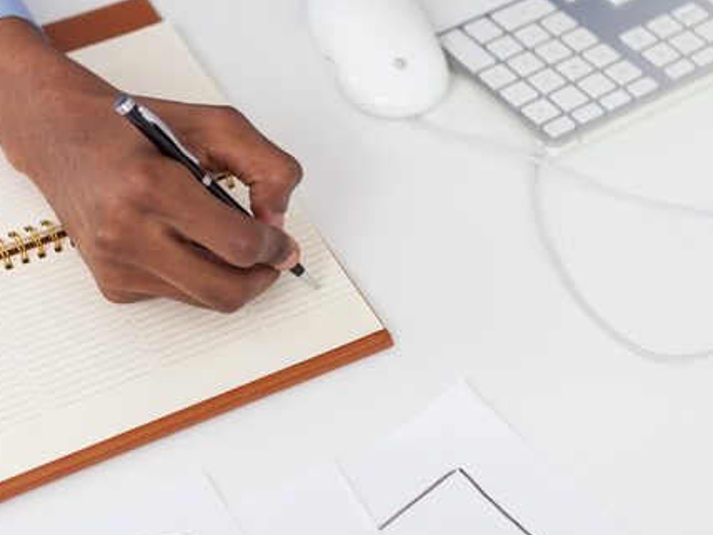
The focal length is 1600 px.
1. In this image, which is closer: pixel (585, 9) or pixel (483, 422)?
pixel (483, 422)
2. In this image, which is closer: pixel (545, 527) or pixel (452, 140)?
pixel (545, 527)
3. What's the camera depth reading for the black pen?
76.5 centimetres
